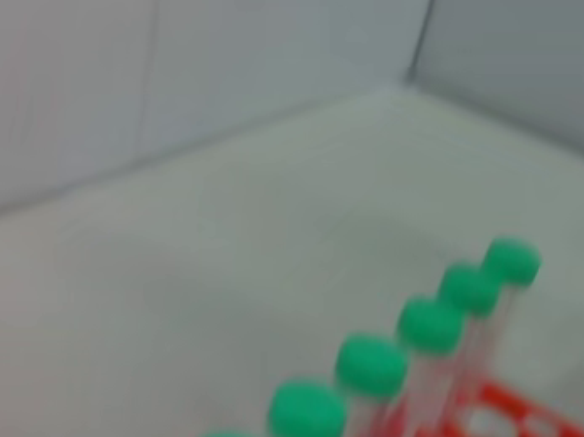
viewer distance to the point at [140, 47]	58.9 cm
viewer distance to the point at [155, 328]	48.4 cm
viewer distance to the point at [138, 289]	51.2 cm
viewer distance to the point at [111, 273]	52.0 cm
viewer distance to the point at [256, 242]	58.7 cm
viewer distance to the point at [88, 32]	54.6 cm
